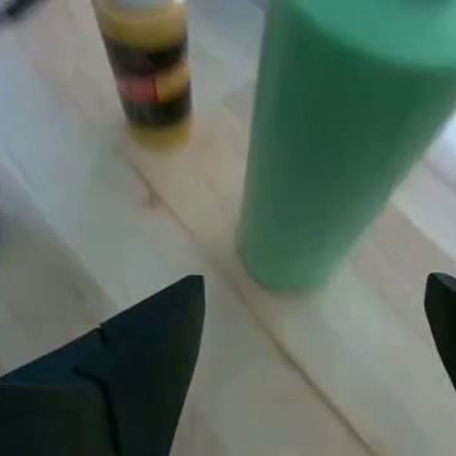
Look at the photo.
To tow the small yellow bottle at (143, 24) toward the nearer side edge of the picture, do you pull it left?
Yes
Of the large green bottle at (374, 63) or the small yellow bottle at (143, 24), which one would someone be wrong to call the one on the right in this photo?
The small yellow bottle
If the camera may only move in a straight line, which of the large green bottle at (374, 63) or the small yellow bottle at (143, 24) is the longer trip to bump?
The small yellow bottle
